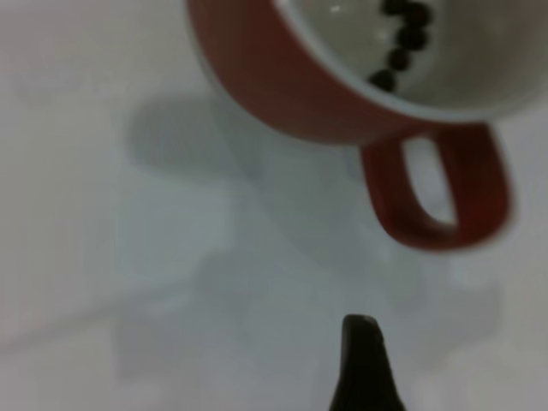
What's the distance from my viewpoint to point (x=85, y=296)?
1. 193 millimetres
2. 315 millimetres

1.

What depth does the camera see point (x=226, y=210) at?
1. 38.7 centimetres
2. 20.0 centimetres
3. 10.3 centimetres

2.

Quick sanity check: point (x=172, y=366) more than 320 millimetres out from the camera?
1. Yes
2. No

2.

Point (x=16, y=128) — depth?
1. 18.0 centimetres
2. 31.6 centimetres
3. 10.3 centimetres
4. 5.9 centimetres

1.

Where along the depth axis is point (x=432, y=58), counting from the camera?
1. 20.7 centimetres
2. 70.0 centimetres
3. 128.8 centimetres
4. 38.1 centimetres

1.

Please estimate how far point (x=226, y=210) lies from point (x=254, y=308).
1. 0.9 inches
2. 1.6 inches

2.

